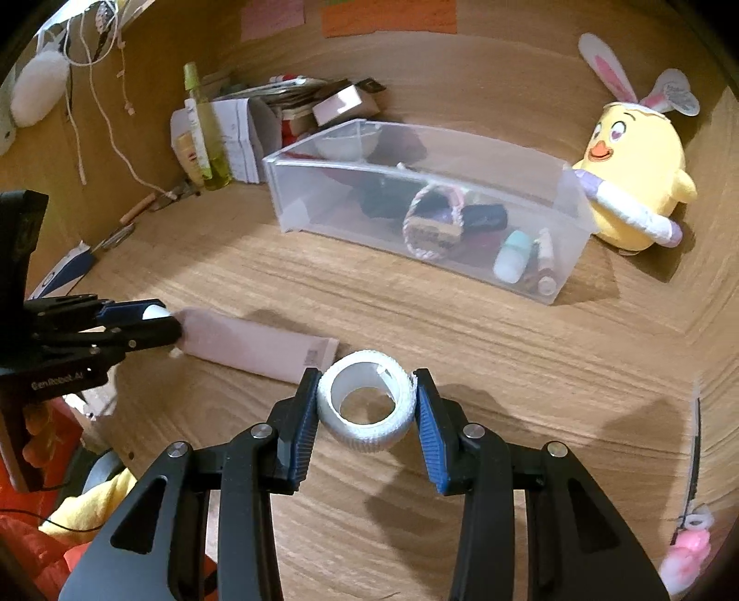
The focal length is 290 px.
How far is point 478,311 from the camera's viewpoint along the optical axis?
0.18 meters

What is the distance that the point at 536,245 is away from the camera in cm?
15.7

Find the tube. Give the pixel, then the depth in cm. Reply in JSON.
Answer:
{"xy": [258, 344], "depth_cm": 16.3}

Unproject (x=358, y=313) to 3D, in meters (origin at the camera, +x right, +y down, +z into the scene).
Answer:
(-0.004, 0.004, 0.189)

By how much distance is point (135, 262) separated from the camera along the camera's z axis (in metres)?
0.26

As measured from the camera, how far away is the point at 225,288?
216 millimetres

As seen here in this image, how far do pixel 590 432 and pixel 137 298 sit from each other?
381 millimetres

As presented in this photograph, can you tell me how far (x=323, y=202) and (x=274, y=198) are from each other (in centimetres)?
5.2

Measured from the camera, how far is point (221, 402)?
0.481 ft

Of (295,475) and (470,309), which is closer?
(295,475)

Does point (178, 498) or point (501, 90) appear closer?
point (178, 498)

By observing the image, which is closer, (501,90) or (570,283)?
(570,283)

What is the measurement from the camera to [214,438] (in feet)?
0.43

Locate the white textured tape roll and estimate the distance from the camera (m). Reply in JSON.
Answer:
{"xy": [364, 400], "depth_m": 0.147}

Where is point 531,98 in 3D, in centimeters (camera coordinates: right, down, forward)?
(22.4, -27.9, 25.5)

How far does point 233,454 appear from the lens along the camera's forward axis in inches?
2.51

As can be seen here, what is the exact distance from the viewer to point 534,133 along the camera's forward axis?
0.29 meters

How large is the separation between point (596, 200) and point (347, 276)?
24.7 cm

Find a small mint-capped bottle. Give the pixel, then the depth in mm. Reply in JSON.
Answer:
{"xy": [511, 261], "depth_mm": 177}

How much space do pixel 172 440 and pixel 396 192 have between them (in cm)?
21.6
